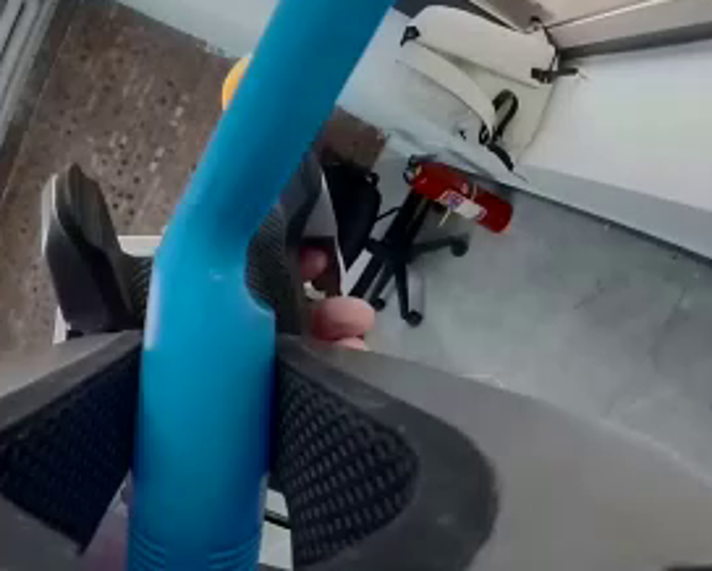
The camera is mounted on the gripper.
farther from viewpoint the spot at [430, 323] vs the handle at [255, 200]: the spot at [430, 323]
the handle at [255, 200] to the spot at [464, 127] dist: 110.0 cm
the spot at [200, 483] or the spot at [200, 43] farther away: the spot at [200, 43]
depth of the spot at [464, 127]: 105.8 cm
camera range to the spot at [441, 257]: 206.9 cm
